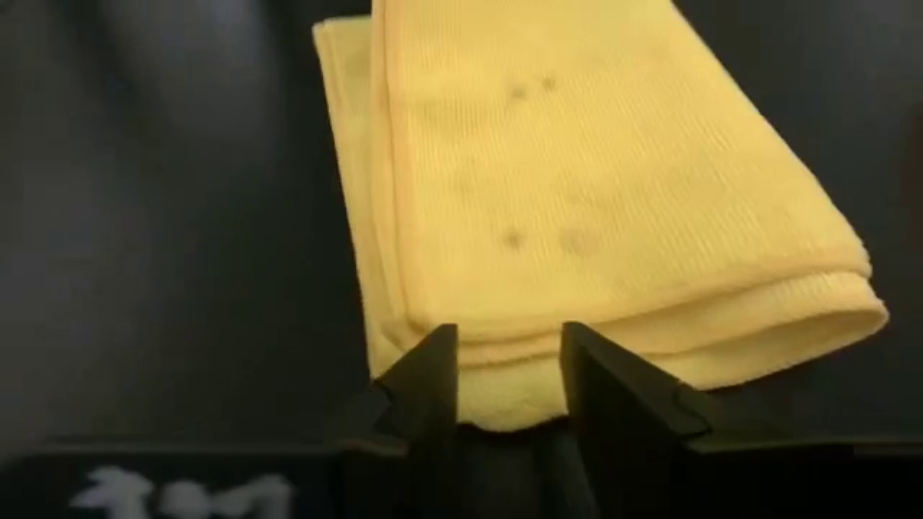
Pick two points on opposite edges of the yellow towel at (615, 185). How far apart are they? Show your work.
Physical size ≈ 14.3 cm
Edge pixels: (351, 230), (794, 156)
Size in the image = √((794 − 351)² + (230 − 156)²) = 449 px
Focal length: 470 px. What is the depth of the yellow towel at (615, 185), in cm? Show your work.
Distance from the camera = focal length × physical size / size in the image = 470 × 14.3 / 449 = 15.0 cm
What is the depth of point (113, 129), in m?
0.21
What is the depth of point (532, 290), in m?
0.13
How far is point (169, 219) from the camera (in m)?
0.18
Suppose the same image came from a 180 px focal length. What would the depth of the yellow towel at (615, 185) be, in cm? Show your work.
Distance from the camera = focal length × physical size / size in the image = 180 × 14.3 / 449 = 5.7 cm
